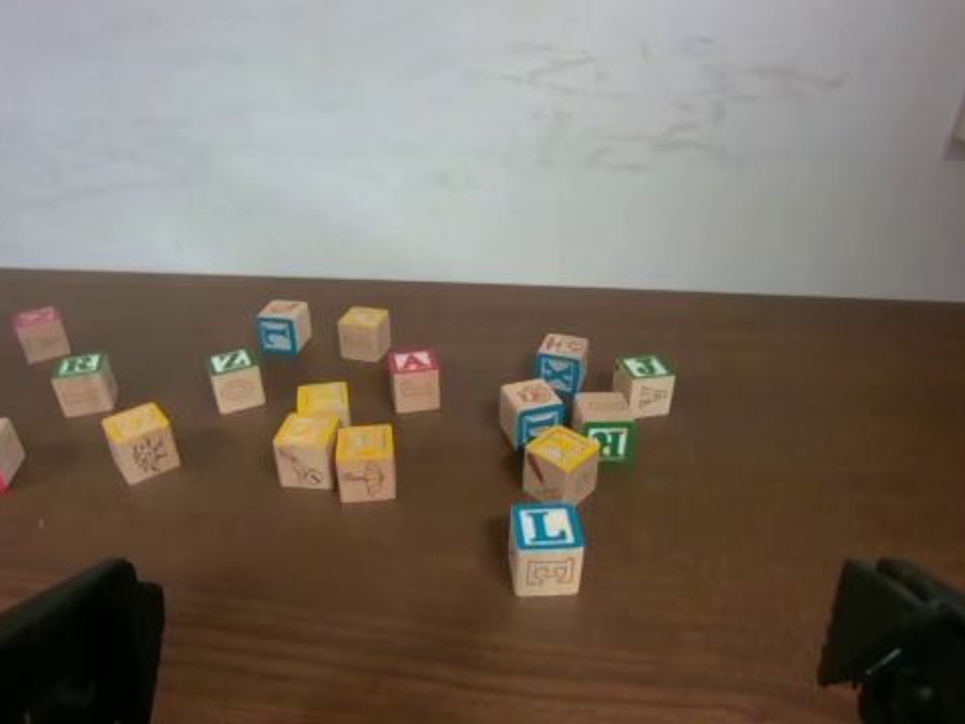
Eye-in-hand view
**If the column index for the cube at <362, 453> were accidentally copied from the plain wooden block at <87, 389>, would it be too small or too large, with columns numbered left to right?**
too small

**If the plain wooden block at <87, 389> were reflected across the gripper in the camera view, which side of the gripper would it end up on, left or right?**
right

